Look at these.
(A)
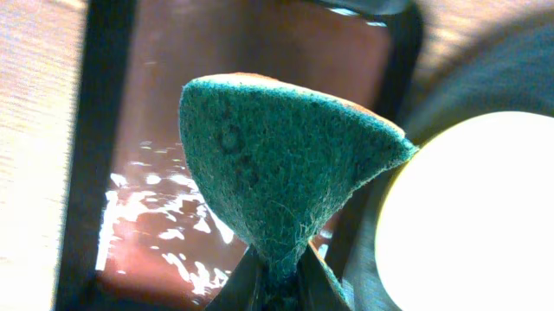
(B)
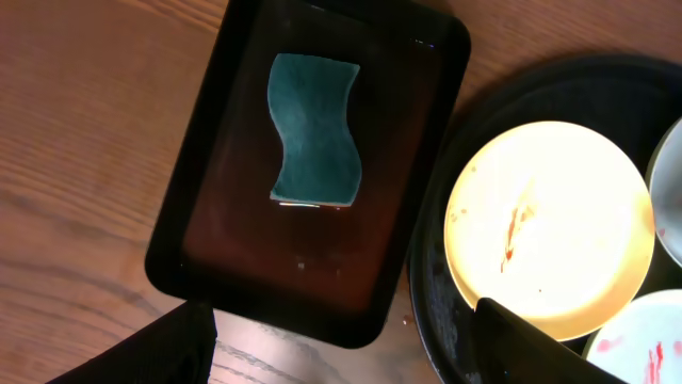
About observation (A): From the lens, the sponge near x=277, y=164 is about 7 cm away.
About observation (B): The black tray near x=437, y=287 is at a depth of 30 cm.
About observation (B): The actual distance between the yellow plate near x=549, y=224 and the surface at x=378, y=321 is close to 18 cm.
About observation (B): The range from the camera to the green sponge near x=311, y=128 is 27 cm.
